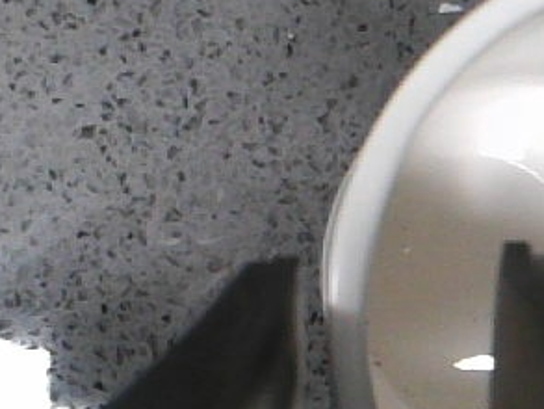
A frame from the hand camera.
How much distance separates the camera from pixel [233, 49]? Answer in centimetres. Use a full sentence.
The estimated depth of pixel [233, 49] from the camera is 19.3 cm.
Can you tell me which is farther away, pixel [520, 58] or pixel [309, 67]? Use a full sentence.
Seen from the camera, of pixel [520, 58] and pixel [309, 67] the further one is pixel [309, 67].
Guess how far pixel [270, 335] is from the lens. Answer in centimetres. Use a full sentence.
From the viewpoint of this photo, pixel [270, 335] is 9.7 cm away.
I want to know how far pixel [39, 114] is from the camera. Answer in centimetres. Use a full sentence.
The estimated depth of pixel [39, 114] from the camera is 19.3 cm.
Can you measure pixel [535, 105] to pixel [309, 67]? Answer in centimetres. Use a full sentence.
A straight line from pixel [535, 105] to pixel [309, 67] would be 4.9 cm long.
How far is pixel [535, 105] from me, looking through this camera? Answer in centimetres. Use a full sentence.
Measured from the camera, pixel [535, 105] is 18.4 cm away.
